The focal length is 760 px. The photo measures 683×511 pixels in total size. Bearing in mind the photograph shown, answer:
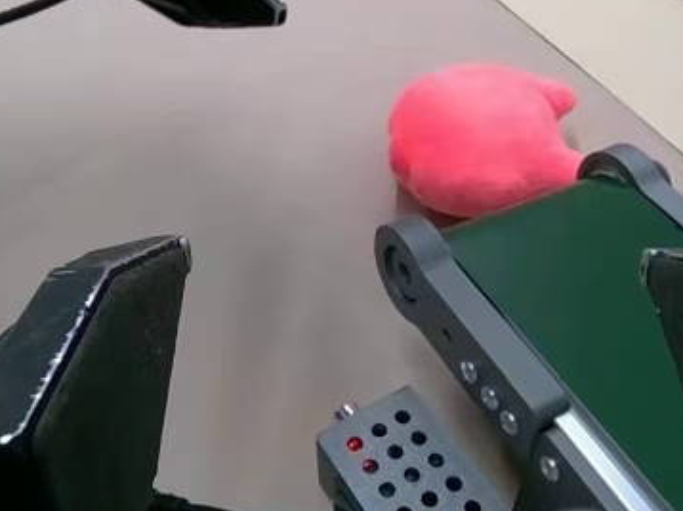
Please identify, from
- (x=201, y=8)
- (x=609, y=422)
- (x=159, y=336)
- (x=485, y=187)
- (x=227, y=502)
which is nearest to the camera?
(x=159, y=336)

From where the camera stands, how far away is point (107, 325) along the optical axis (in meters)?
0.073

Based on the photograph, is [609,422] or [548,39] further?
[548,39]

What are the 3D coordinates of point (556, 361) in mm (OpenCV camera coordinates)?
(68, 33, 238)

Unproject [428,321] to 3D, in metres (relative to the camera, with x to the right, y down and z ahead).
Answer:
(0.030, 0.023, 0.264)

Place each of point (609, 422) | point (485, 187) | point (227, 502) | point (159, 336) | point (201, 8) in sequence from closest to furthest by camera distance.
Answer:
1. point (159, 336)
2. point (201, 8)
3. point (609, 422)
4. point (227, 502)
5. point (485, 187)

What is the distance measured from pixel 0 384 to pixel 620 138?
0.412m

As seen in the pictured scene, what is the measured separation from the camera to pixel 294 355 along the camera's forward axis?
0.305 metres

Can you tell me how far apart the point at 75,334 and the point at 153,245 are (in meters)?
0.027

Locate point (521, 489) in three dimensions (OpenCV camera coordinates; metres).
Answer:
(0.058, 0.075, 0.243)

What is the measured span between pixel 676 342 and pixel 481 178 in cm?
24.5

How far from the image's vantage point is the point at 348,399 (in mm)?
293

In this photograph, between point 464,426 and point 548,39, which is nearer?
point 464,426

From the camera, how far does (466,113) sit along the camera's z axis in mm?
350

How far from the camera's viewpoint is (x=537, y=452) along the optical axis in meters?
0.231

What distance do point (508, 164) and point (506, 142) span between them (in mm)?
12

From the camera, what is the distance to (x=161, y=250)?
93 mm

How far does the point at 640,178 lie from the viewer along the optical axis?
0.970 feet

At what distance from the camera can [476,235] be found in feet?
0.915

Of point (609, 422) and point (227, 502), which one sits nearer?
point (609, 422)

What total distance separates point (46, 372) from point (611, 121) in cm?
42.4

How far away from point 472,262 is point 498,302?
20 mm

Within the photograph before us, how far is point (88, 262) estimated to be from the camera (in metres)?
0.081
